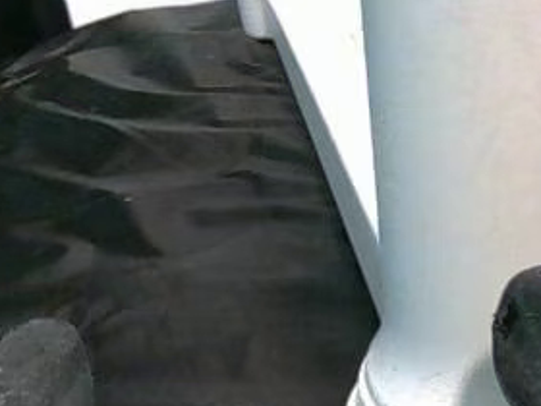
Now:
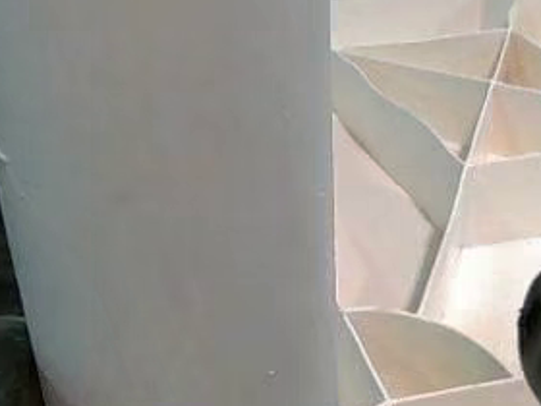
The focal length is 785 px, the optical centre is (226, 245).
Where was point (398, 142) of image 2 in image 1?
out of view
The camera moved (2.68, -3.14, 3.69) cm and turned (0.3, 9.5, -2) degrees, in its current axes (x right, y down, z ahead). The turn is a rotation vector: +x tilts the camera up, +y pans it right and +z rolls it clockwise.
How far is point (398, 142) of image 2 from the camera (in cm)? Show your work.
Match in image 1: out of view, so can't triangulate
Estimated depth ≈ 31.3 cm
